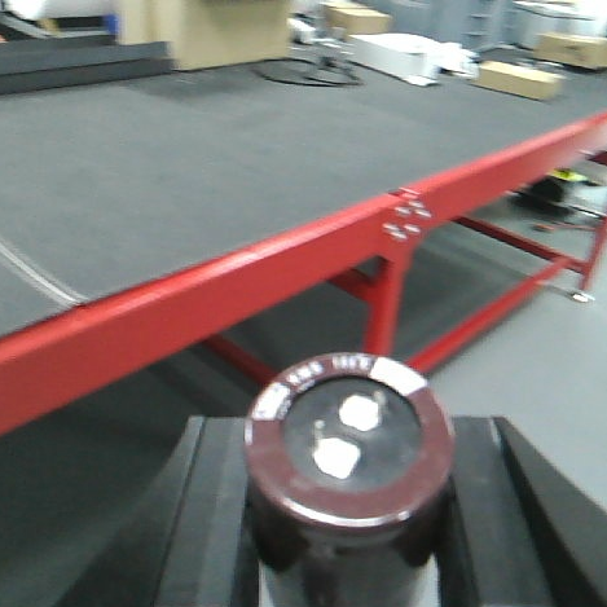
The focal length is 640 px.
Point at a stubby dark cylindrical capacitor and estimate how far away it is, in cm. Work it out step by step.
Position in the image: (351, 432)
Edge pixels: (250, 487), (445, 487)
Apparent size = 445 - 250 = 195 px
Real size ≈ 2.8 cm
Depth = focal length * real size / apparent size = 640 * 2.8 / 195 = 9.2 cm
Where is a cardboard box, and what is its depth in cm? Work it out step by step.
Position in the image: (529, 83)
Edge pixels: (479, 71), (559, 90)
Apparent size = sqrt((559 - 479)^2 + (90 - 71)^2) = 82 px
Real size ≈ 23.1 cm
Depth = focal length * real size / apparent size = 640 * 23.1 / 82 = 180.3 cm
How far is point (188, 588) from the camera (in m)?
0.078
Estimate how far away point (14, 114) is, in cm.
111.1
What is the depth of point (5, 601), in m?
1.436
